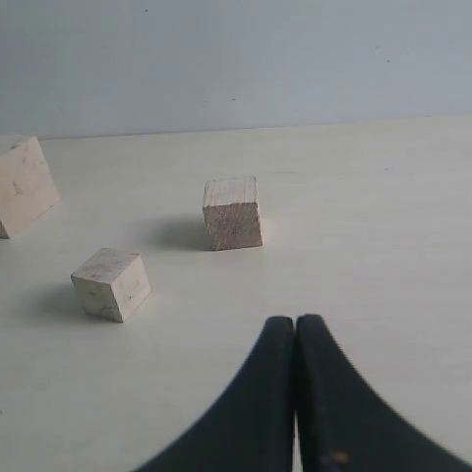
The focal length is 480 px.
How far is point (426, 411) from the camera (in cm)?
30.2
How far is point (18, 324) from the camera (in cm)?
39.5
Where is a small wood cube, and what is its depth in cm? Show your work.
Location: (16, 189)
Edges: (17, 135), (17, 232)
Apparent size = 232 - 135 = 97 px
Physical size ≈ 10.3 cm
Depth = focal length * physical size / apparent size = 480 * 10.3 / 97 = 51.0 cm
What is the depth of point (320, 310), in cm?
38.0
